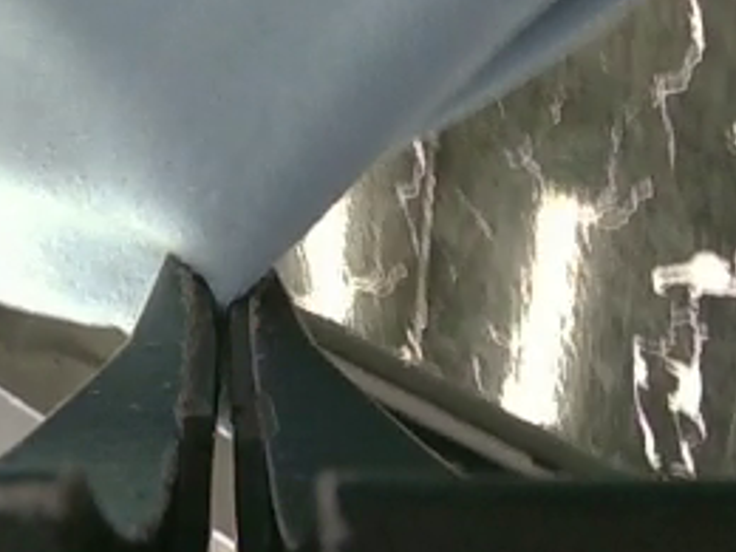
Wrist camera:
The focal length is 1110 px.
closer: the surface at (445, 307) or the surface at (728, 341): the surface at (728, 341)
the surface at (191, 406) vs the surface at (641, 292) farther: the surface at (641, 292)
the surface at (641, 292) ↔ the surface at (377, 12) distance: 6 inches
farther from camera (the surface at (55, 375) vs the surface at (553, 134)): the surface at (55, 375)
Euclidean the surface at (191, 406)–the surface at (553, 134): 8 inches
